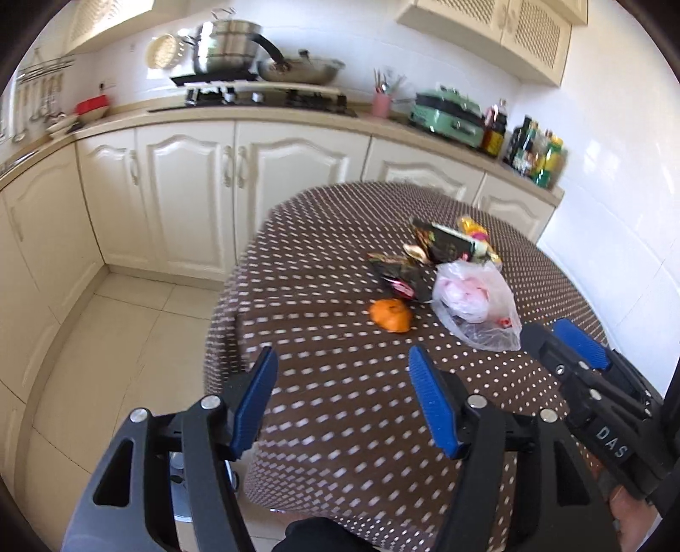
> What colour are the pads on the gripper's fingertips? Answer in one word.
Blue
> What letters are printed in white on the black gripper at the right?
The letters DAS are printed on it.
> What's the distance from my viewpoint to the polka-dot desk seen at 340,408?
0.150 metres
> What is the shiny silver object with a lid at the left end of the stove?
It is a metal cooking pot.
> How wide is the orange peel seen at 391,315 where the fingers would close on it?
0.037 metres
